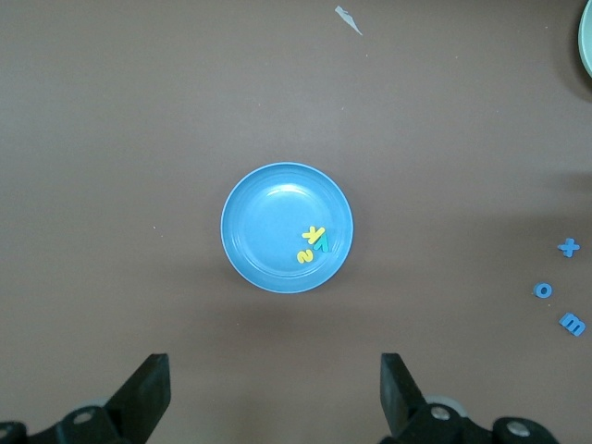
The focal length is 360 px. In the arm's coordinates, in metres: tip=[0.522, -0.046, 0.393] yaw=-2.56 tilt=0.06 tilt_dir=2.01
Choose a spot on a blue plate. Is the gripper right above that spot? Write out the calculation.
Blue plate: pixel (278, 210)
Going straight down, the gripper lands at: (294, 229)
Offset right in the picture ≈ -0.023 m
Offset up in the picture ≈ 0.030 m
Picture right, in the arm's axes = (cos(yaw), sin(yaw)) = (cos(-2.56), sin(-2.56)) = (-0.836, -0.549)
Picture up, in the arm's axes = (-sin(yaw), cos(yaw)) = (0.549, -0.836)
Move = offset right × picture right + offset up × picture up = -0.023 × (-0.836, -0.549) + 0.030 × (0.549, -0.836) = (0.036, -0.012) m
Goal = tip + move = (0.522, -0.046) + (0.036, -0.012) = (0.558, -0.058) m
Length of the move = √(0.036² + (-0.012)²) = 0.038 m
Lined up (within 0.02 m)? 0.038 ≥ 0.02, so no
